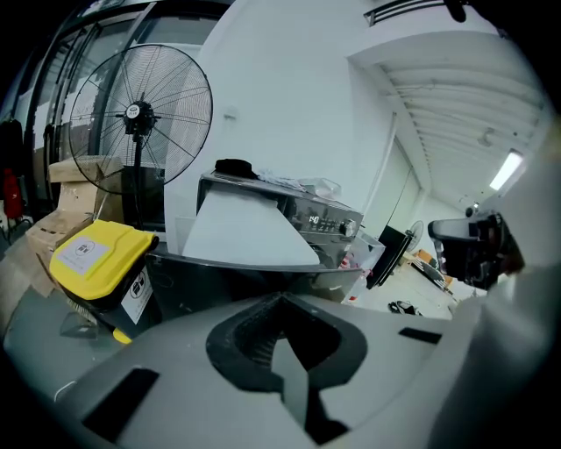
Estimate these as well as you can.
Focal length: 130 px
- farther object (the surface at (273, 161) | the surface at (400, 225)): The surface at (400, 225)
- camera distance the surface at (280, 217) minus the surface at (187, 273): 16.0 centimeters
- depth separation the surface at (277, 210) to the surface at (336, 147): 91.3 centimeters
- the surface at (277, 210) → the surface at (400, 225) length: 465.2 centimeters
